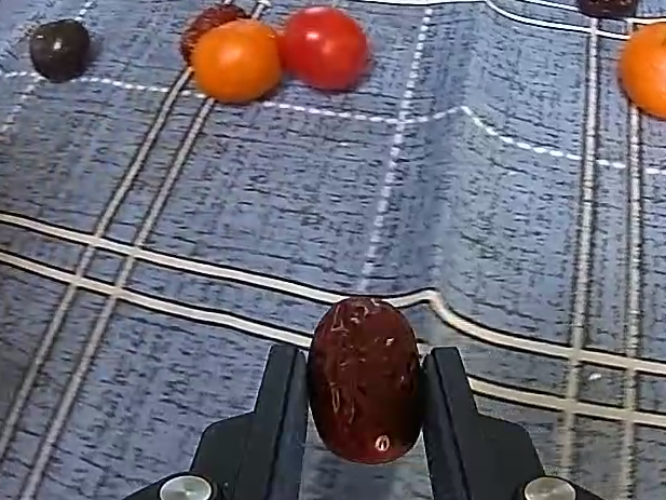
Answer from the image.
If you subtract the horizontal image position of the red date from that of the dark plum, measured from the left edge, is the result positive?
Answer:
no
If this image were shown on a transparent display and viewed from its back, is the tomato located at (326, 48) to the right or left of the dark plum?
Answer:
left
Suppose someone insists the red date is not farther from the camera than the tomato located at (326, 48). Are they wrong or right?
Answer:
right
